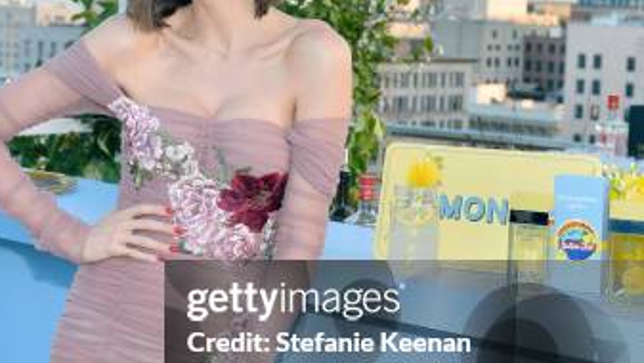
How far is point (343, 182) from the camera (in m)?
2.83
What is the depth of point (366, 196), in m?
2.60
